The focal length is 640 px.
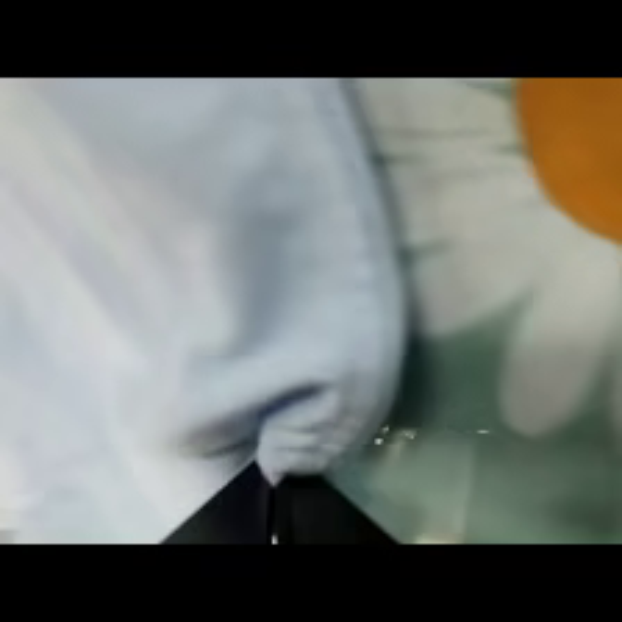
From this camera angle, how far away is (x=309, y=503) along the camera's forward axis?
0.15 metres

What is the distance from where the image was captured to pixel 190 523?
5.48 inches
